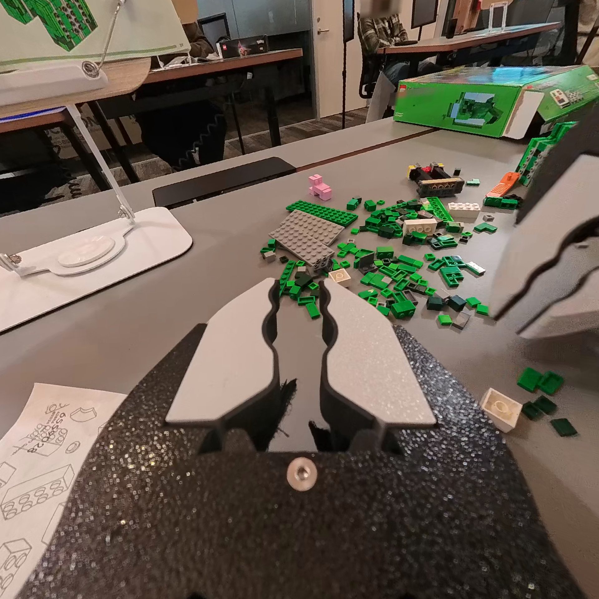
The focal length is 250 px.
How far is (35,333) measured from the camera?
0.773ft

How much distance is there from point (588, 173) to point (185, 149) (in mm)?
1729

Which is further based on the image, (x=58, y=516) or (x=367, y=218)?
(x=367, y=218)

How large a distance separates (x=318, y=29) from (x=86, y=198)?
13.702ft

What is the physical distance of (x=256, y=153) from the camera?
0.561m

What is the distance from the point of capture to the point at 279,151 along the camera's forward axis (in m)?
0.555

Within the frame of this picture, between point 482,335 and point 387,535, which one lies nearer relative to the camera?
point 387,535

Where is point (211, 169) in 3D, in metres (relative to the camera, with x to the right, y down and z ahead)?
(-0.180, -0.264, 0.511)

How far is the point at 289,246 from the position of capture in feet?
0.927

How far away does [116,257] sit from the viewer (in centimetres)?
30.8

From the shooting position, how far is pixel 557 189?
0.134m

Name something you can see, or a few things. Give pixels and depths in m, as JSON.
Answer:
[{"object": "green box", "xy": [486, 100], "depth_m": 0.457}, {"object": "small black sub-build", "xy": [435, 183], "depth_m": 0.330}, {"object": "grey table", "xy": [231, 228], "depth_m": 0.338}, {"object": "grey studded plate", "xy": [304, 236], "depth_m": 0.291}]

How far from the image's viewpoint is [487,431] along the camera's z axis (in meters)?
0.061

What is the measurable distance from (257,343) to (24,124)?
5.570ft

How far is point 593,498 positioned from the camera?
4.74 inches

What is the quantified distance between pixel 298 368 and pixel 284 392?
2.0 cm

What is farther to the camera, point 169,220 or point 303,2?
point 303,2

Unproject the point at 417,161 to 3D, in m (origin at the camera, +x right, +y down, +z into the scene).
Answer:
(0.205, -0.240, 0.436)
